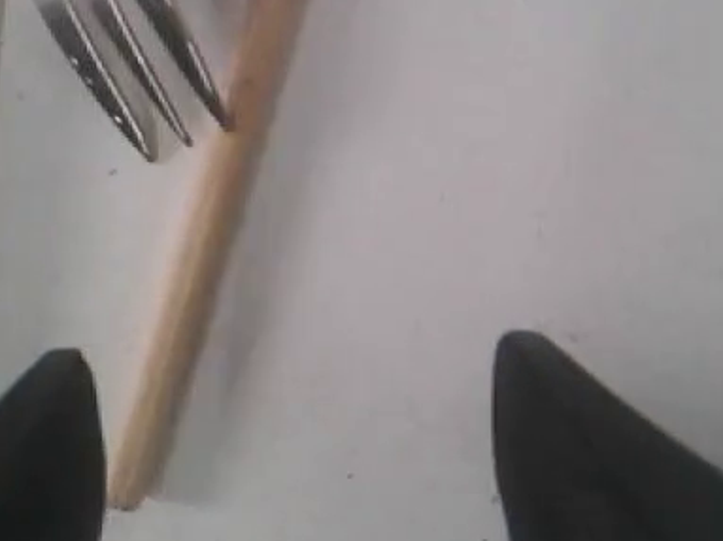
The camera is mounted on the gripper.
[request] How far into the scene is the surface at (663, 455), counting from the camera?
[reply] 8.9 centimetres
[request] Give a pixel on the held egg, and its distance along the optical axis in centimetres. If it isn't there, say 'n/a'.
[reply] n/a
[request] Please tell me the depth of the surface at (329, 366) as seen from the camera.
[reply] 17.0 centimetres
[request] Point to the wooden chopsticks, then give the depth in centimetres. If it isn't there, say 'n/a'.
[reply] (231, 159), 16.4 centimetres
